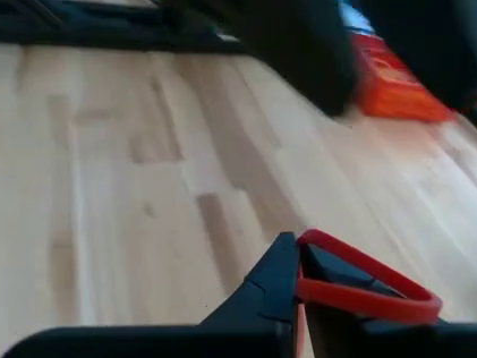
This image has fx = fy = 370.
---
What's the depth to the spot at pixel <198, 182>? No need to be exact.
The depth is 31 centimetres.
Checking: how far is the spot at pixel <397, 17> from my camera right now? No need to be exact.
The depth is 9 centimetres.
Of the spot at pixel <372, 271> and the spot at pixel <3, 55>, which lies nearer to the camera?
Pretty sure it's the spot at pixel <372, 271>.
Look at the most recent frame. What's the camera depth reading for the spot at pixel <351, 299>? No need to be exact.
Its depth is about 6 centimetres.
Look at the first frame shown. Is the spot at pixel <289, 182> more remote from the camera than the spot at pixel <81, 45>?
no
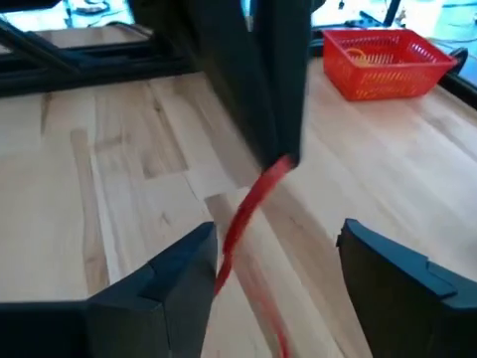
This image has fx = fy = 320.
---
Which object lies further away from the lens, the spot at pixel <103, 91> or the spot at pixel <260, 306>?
The spot at pixel <103, 91> lies farther out.
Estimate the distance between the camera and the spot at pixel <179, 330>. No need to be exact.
It's about 7 centimetres away.
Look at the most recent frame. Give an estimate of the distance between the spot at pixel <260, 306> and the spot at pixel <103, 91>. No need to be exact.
They're about 32 centimetres apart.
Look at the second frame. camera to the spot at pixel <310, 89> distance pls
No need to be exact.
44 centimetres.
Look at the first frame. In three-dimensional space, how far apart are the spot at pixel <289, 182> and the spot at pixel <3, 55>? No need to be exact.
About 30 centimetres apart.
